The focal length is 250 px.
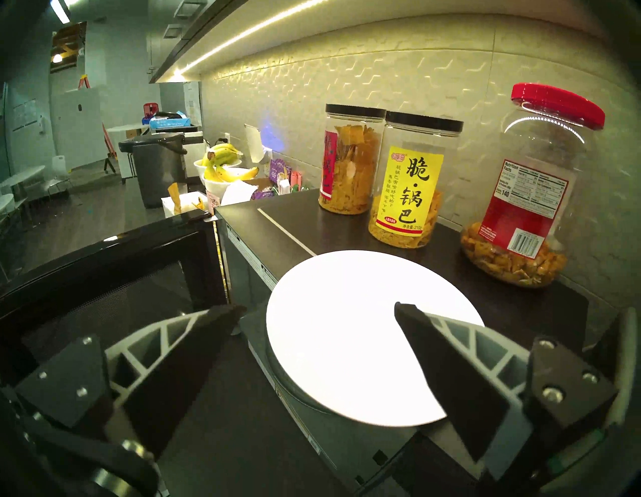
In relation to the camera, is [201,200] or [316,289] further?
[201,200]

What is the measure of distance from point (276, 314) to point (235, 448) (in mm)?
334

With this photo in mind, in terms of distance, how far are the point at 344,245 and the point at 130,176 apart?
199.94 inches

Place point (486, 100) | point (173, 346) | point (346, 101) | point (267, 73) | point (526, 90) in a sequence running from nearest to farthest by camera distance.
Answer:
point (173, 346) < point (526, 90) < point (486, 100) < point (346, 101) < point (267, 73)

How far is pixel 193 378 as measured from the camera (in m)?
0.075

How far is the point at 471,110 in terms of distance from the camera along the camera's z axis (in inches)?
14.40

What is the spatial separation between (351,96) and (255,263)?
0.484 meters

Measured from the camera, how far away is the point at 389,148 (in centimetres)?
29.5

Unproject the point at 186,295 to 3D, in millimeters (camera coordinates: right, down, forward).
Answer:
(-240, 96, 429)

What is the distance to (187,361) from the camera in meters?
0.073

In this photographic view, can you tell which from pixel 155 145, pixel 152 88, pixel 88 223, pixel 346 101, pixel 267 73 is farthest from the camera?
pixel 152 88

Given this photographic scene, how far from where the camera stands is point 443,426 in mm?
141

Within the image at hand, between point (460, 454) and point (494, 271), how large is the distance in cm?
22.2

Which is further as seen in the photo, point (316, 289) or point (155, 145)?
point (155, 145)

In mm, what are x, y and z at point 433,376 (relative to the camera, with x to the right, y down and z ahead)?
(41, 47, 79)

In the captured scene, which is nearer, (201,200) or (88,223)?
(201,200)

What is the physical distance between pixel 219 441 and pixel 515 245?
1.699 feet

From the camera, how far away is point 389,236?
0.337 metres

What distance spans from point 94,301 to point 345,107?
1.505 ft

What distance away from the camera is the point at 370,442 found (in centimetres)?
19.7

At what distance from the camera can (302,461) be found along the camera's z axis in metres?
0.338

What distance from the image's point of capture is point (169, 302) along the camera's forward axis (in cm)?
40.5

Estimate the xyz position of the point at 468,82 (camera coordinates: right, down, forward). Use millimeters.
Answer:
(252, -267, 354)
